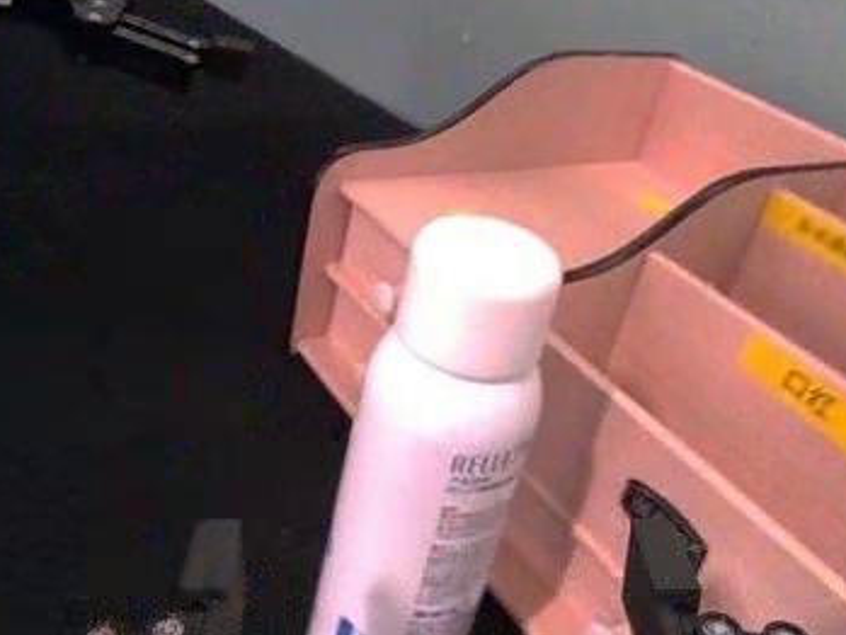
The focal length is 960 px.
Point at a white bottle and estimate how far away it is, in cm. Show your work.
Pixel: (437, 466)
Edge pixels: (348, 452), (512, 497)
Size in the image = √((512 − 348)² + (497 − 452)²) = 170 px
True size ≈ 4.2 cm
Depth = focal length × true size / size in the image = 960 × 4.2 / 170 = 23.7 cm
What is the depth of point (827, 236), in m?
0.338
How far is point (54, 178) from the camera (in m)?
0.520
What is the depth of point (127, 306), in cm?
42.5
